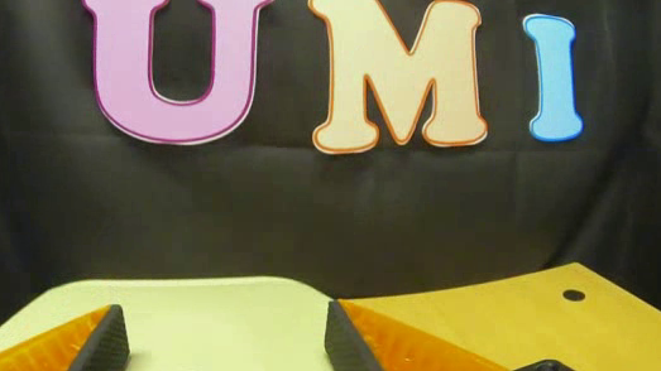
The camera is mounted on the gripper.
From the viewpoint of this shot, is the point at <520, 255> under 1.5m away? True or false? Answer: true
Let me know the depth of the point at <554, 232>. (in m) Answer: about 0.831m
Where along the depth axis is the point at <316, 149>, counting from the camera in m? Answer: about 0.645m
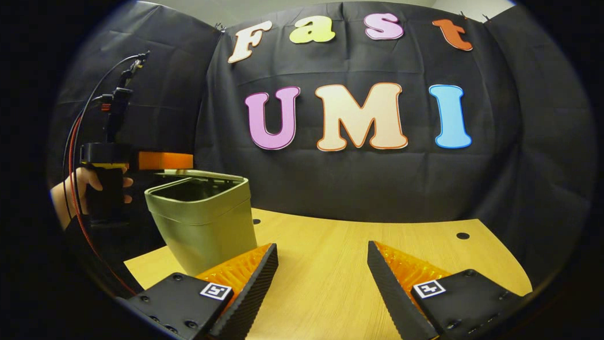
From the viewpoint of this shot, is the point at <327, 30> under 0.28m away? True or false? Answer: false
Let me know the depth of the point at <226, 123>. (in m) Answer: about 0.928m
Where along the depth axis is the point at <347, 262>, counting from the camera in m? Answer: about 0.486m
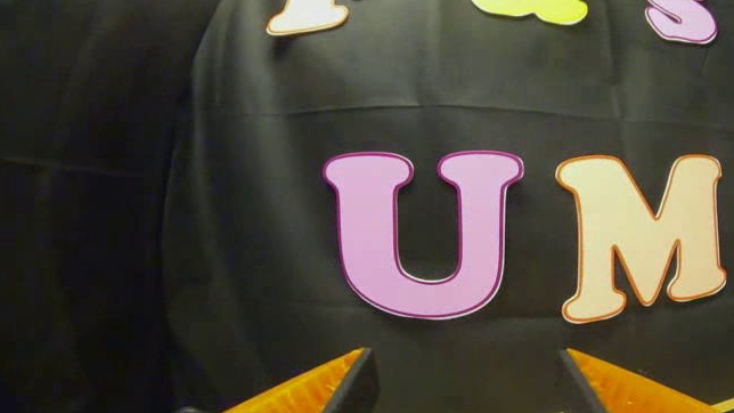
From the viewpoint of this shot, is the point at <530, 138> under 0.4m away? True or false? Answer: false
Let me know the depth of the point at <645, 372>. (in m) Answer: about 0.437m
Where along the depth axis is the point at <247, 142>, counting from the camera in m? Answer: about 0.615m
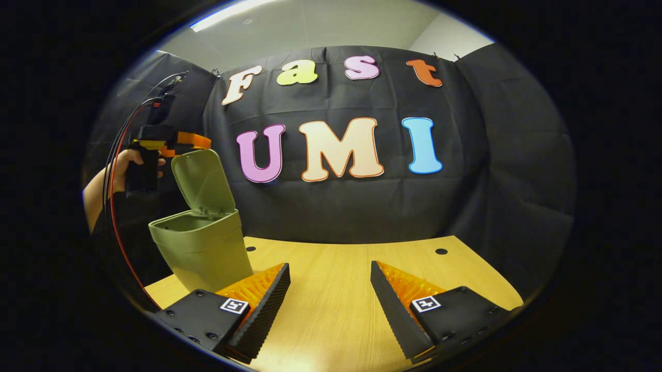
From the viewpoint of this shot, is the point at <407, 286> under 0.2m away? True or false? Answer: true
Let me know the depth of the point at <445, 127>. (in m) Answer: about 0.660m
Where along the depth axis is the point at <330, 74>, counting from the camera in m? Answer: about 0.716m
